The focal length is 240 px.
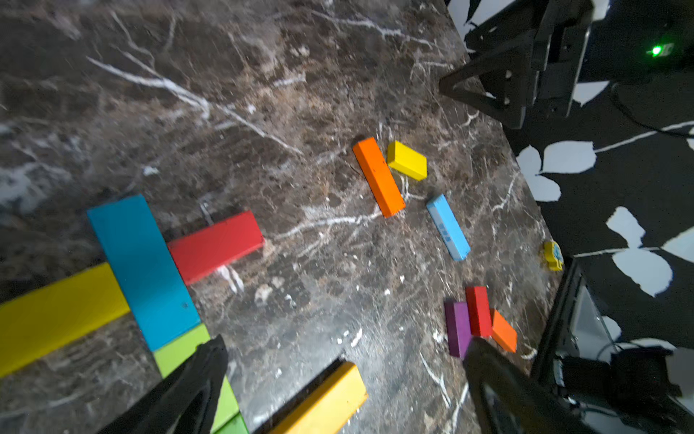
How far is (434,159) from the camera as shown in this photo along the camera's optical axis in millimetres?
383

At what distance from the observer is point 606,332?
59.9 cm

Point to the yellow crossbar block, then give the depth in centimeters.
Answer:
(57, 316), 13.0 centimeters

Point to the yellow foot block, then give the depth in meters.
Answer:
(331, 400), 0.196 meters

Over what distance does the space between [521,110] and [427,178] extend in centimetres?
16.6

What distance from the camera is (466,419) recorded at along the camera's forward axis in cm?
29.1

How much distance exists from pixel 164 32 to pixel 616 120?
2.449 ft

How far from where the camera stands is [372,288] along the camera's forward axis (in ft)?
0.861

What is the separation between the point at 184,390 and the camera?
7.2 cm

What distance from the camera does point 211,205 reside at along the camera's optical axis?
197mm

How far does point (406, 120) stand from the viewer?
1.204 feet

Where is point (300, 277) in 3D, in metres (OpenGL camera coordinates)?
(-0.037, -0.057, -0.222)

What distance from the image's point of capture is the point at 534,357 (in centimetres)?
40.1

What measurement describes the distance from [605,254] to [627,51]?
1.990 feet

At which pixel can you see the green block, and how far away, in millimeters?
(180, 349), 154 millimeters

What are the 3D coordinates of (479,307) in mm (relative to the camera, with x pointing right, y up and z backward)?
(188, -124, -331)

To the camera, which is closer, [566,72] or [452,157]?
[566,72]

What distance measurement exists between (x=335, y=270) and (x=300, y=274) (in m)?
0.038

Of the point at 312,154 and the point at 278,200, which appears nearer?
the point at 278,200

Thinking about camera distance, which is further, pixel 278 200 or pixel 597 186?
pixel 597 186
